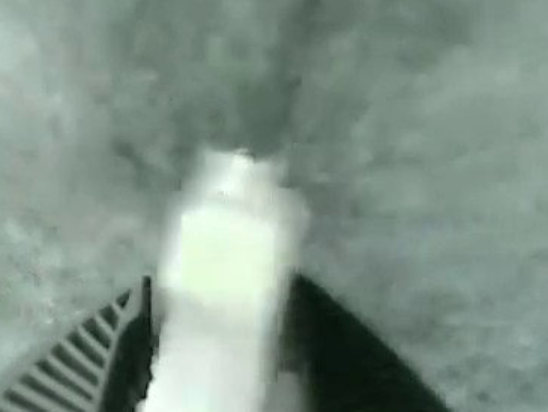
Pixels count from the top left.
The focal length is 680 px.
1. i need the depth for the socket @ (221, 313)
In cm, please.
Approximately 11.6 centimeters.
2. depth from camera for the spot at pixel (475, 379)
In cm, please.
Approximately 14.7 centimeters.
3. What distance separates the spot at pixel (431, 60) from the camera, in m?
Approximately 0.112 meters.
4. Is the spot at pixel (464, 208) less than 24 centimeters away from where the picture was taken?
Yes.
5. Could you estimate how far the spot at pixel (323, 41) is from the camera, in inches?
Approximately 4.3 inches.
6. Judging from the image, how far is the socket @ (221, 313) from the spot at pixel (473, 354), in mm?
Approximately 57 millimeters.
